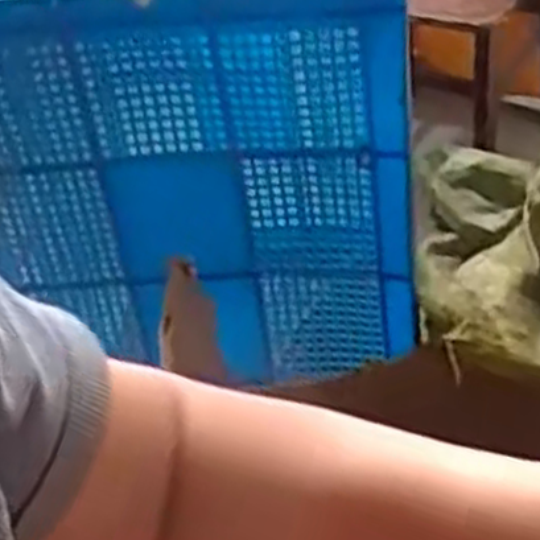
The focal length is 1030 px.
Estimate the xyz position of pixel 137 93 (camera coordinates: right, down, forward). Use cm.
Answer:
(-13.4, -17.9, 103.0)

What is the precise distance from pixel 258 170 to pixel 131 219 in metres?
0.148

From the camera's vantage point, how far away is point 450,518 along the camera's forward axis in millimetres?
369

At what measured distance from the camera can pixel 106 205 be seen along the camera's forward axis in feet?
3.616

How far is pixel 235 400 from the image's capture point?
412mm

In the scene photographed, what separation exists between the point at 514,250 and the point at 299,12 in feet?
1.548

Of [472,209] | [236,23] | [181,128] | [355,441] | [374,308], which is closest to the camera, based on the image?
[355,441]

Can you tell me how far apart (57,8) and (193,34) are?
0.135 metres

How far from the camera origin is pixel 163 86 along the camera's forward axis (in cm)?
102.1

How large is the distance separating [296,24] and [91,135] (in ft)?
0.830

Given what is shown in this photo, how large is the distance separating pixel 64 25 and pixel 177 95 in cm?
13.1

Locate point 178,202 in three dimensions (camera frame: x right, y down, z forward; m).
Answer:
(-0.098, -0.072, 1.100)

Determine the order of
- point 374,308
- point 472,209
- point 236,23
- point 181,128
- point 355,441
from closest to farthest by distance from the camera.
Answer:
point 355,441 < point 236,23 < point 181,128 < point 374,308 < point 472,209

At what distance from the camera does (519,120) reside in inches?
77.92

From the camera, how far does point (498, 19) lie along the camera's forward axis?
160.1cm

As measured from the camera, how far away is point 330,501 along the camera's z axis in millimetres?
384

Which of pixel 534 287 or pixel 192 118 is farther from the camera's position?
pixel 534 287

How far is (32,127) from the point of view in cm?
104.4

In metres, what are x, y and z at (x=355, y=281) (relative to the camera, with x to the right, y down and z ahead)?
(0.096, 0.013, 1.156)

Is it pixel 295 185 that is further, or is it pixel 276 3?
pixel 295 185

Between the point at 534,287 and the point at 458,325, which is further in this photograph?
the point at 534,287

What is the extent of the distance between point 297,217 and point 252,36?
240mm

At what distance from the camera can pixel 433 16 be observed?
155.9cm
